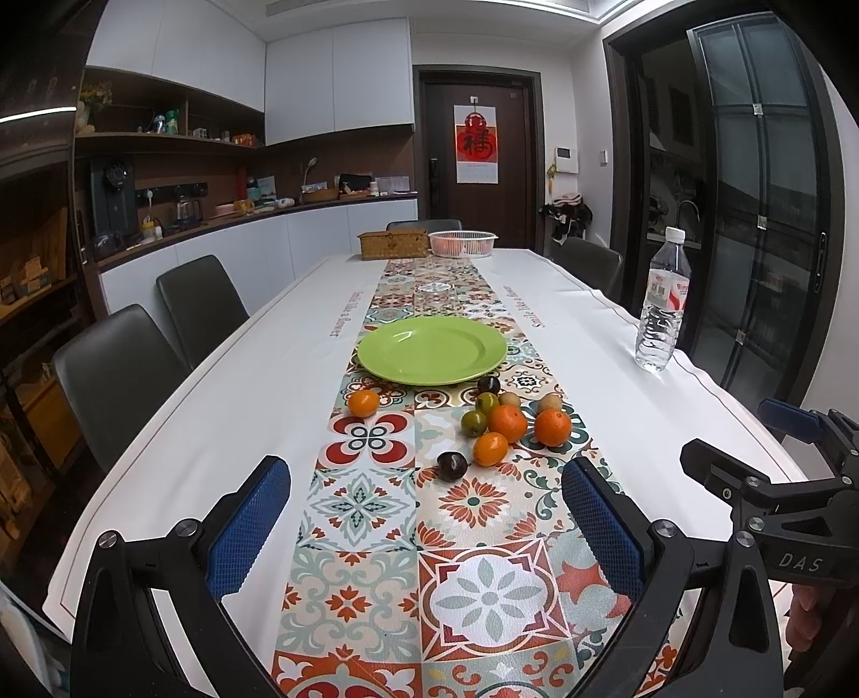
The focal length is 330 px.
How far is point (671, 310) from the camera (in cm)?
38.1
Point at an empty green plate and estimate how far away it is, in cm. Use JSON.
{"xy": [432, 349], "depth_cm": 51.3}
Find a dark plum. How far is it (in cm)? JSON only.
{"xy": [451, 465], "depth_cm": 28.6}
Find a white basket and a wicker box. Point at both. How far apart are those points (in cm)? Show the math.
White basket: at (462, 243), depth ≈ 116.5 cm
Wicker box: at (393, 245), depth ≈ 119.2 cm
Difference in the image plane ≈ 25.8 cm
Depth difference = 119.2 - 116.5 = 2.7 cm
Distance = sqrt(difference in the image plane^2 + depth difference^2) = sqrt(25.8^2 + 2.7^2) = 25.9 cm
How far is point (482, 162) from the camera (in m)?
2.25
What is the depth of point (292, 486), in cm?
28.6
